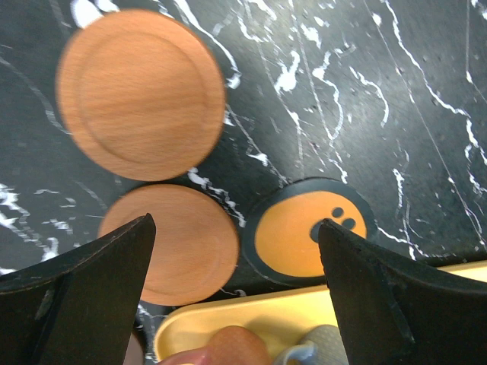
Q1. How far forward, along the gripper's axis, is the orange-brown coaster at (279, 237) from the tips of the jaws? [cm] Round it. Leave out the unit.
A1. 2

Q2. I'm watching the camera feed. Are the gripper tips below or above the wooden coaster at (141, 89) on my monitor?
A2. Below

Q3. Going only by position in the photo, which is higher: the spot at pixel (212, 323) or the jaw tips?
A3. The jaw tips

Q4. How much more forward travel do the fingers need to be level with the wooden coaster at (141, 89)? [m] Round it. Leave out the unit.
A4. 0.06

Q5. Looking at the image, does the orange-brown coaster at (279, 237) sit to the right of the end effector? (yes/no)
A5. Yes

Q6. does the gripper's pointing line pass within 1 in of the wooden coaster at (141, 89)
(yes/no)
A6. No

